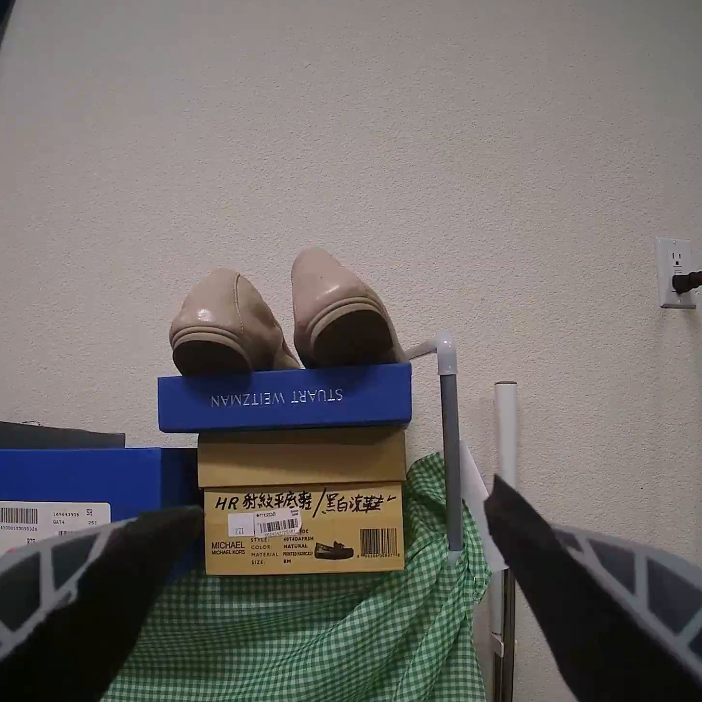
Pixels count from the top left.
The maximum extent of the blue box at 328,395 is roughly 6.5 in.
